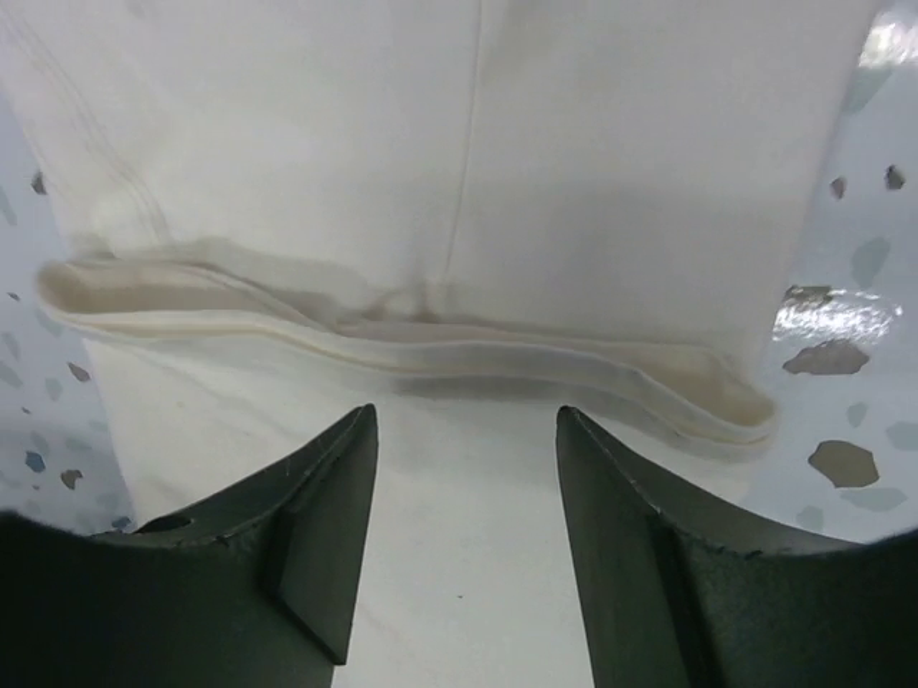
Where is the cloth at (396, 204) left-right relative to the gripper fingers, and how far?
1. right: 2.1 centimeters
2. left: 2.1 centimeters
2. left: 2.1 centimeters
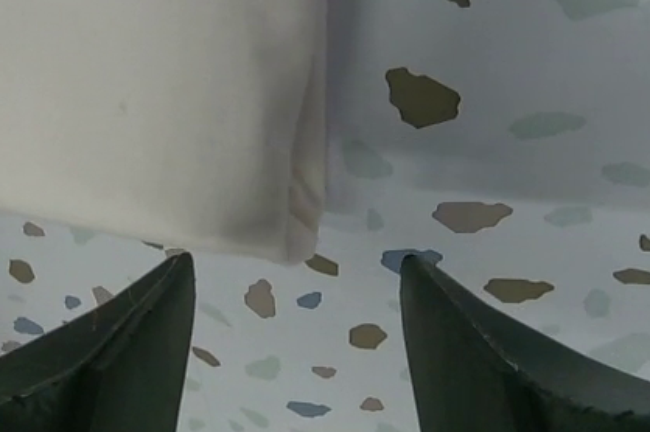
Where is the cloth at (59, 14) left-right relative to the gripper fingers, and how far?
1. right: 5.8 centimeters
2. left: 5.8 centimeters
2. left: 5.8 centimeters
